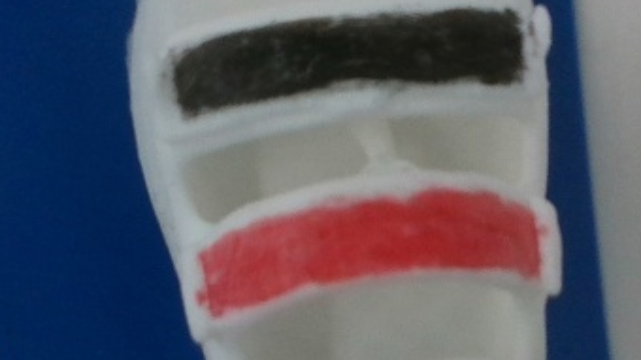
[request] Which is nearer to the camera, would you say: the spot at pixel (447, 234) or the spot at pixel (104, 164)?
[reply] The spot at pixel (447, 234)
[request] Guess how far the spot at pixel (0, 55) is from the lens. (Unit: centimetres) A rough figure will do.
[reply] 12 cm
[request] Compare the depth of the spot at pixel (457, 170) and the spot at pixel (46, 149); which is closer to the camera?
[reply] The spot at pixel (457, 170)
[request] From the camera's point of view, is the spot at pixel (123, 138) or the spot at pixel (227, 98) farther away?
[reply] The spot at pixel (123, 138)
